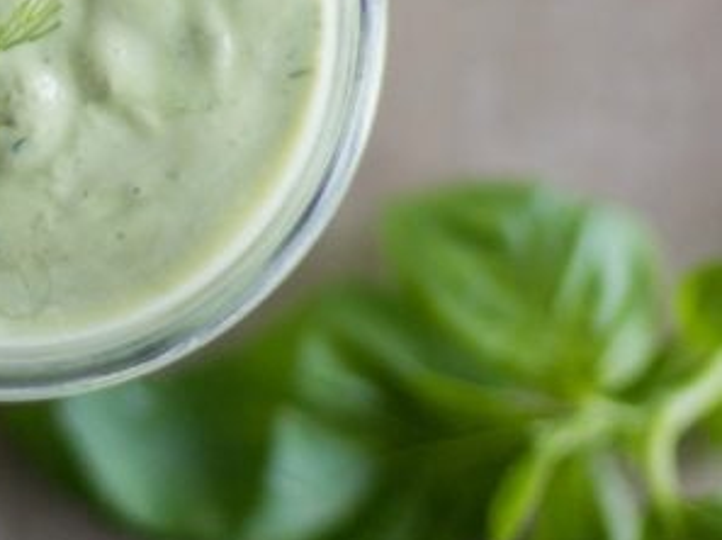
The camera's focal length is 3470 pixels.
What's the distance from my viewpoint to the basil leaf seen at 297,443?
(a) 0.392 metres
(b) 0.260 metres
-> a
